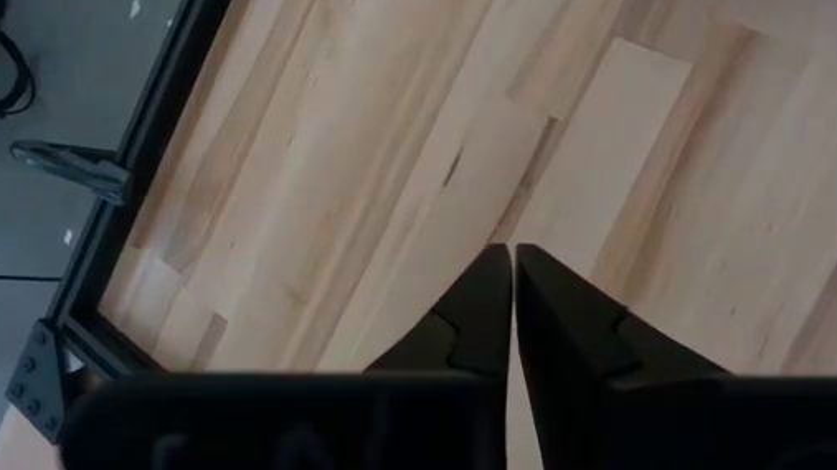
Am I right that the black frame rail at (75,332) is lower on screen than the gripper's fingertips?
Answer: Yes.
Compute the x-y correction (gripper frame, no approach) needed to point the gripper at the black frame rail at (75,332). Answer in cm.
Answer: Move 28.4 centimeters to the left and 16.8 centimeters down.
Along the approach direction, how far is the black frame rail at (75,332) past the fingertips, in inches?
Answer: 8.3 inches forward.
